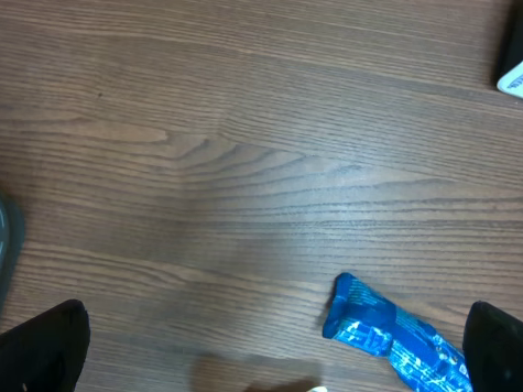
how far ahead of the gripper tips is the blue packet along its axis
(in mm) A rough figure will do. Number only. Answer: 159
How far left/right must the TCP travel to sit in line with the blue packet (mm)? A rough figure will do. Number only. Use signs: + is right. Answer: 83
